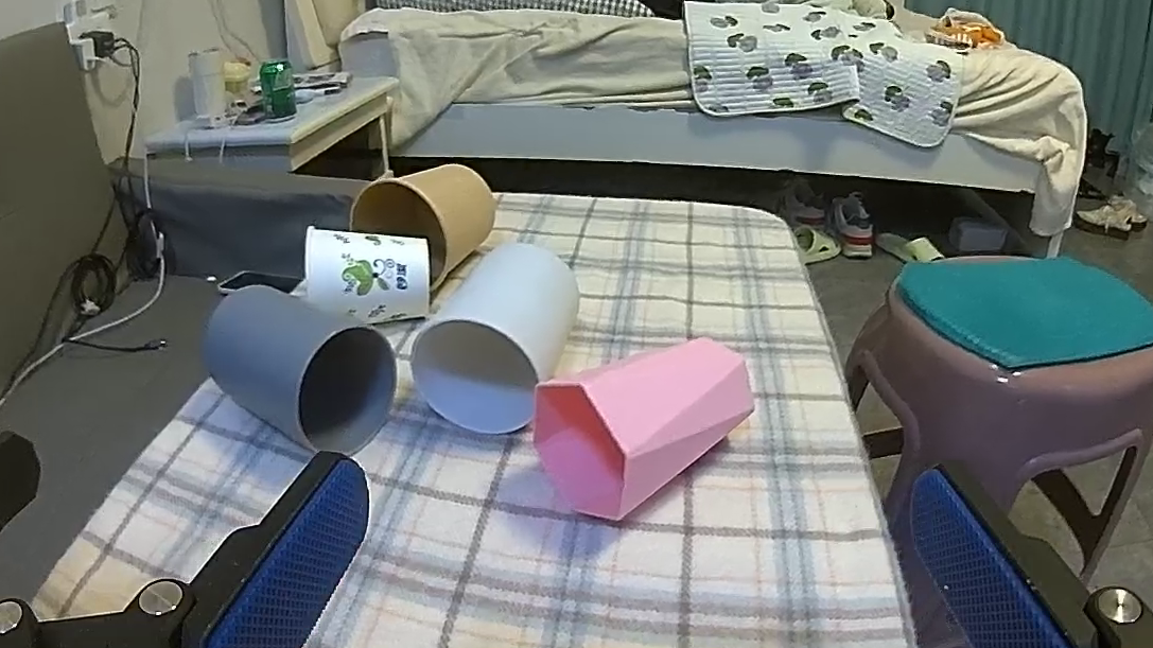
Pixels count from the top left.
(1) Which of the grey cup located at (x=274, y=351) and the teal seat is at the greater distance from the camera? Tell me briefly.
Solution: That would be the teal seat.
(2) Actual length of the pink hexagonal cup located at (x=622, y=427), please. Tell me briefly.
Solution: It's about 10.7 cm long.
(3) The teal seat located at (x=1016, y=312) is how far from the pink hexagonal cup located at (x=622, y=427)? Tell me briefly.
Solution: Approximately 46.3 cm.
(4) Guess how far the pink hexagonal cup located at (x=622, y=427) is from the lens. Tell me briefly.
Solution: That's 25.8 cm.
